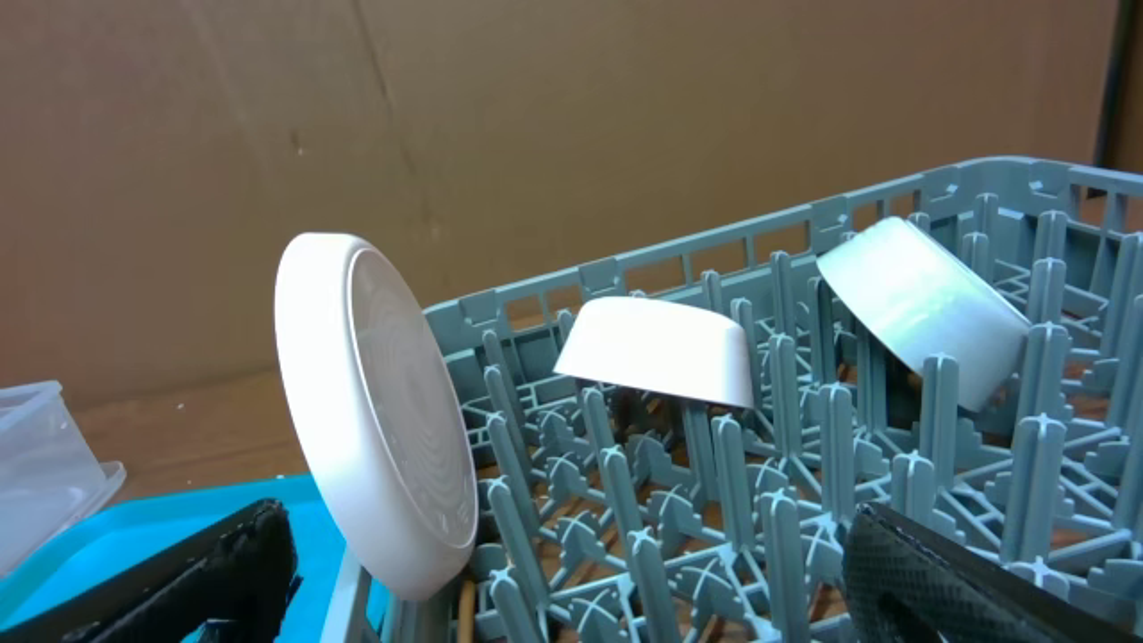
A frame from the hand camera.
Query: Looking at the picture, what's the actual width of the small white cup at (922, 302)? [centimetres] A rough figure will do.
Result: 5 centimetres
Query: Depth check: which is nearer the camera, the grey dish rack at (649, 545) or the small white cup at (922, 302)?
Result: the grey dish rack
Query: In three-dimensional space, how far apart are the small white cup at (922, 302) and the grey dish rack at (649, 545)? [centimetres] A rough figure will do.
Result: 18 centimetres
